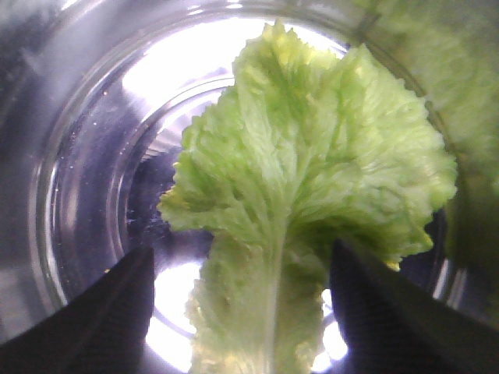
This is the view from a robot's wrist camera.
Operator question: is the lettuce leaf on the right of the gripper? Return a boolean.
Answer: true
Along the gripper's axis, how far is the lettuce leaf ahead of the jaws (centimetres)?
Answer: 1.4 cm
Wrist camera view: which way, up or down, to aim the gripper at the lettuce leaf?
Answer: up
